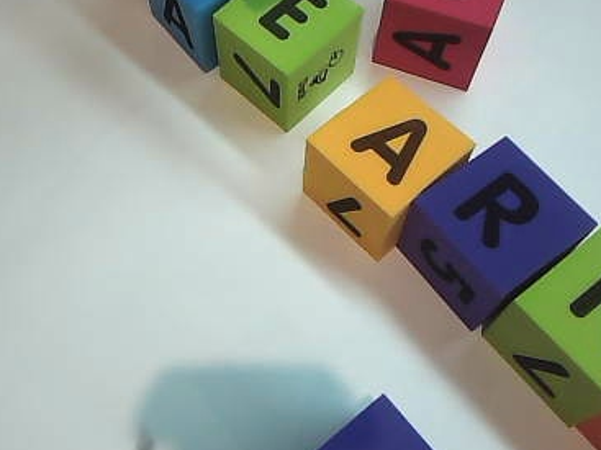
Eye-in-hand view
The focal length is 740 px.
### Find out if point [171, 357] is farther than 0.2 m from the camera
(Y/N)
Y

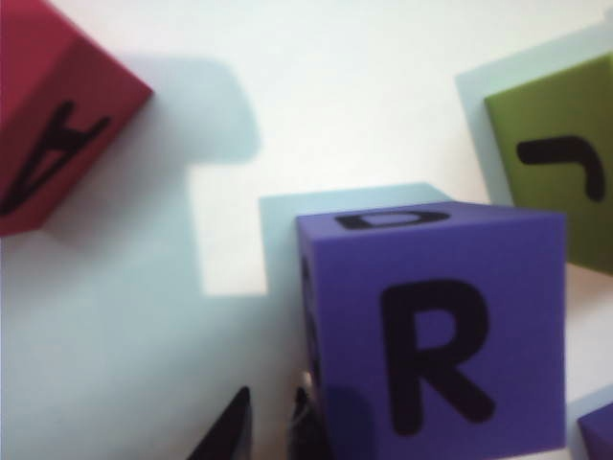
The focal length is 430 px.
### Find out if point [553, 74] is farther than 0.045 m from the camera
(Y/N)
Y

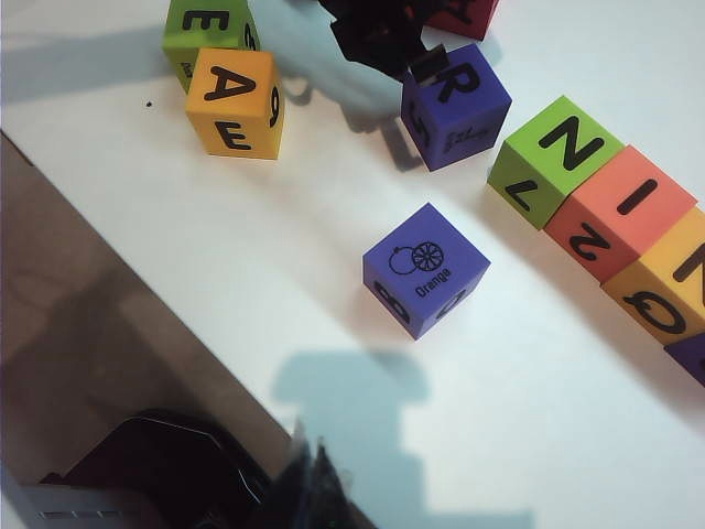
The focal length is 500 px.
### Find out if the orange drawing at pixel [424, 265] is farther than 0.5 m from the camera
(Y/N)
N

